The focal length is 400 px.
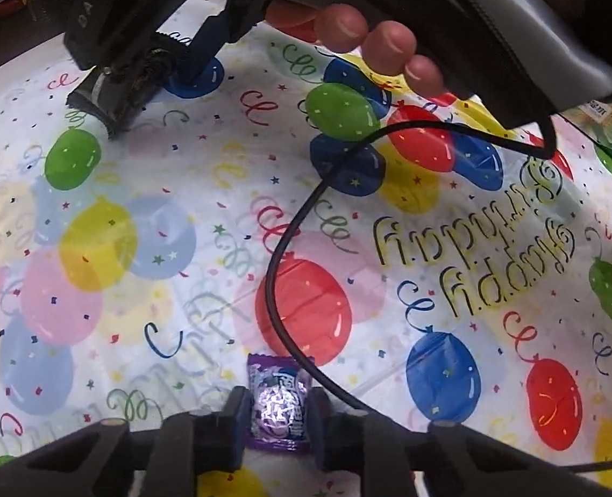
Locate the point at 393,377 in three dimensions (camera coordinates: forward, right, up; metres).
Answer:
(0.173, 0.041, -0.058)

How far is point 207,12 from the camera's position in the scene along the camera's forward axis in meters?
0.258

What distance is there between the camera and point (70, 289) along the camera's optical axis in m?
0.170

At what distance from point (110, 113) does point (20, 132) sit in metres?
0.075

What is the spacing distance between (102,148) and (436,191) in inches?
7.67

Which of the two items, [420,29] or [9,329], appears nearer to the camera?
[420,29]

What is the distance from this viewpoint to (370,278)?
193 mm

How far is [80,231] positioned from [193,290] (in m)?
0.071

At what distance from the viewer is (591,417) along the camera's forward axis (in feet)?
0.576

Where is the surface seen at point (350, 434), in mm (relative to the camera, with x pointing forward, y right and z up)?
(99, 13, -50)

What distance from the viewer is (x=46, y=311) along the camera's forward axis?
0.535 feet

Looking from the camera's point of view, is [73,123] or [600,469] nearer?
[600,469]

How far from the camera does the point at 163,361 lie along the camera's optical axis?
0.162 m

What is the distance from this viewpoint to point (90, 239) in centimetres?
18.2

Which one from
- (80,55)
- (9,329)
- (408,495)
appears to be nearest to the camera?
(408,495)

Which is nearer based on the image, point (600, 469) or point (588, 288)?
point (600, 469)

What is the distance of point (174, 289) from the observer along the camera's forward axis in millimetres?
177

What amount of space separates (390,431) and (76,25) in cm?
17.1

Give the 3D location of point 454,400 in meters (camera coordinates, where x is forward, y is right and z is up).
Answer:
(0.171, 0.071, -0.070)

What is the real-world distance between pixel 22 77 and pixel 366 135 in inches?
10.30

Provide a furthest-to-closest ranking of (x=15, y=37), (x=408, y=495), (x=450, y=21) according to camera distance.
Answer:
(x=15, y=37) → (x=450, y=21) → (x=408, y=495)

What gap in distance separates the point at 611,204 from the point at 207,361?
31.5cm

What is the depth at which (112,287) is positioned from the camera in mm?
173
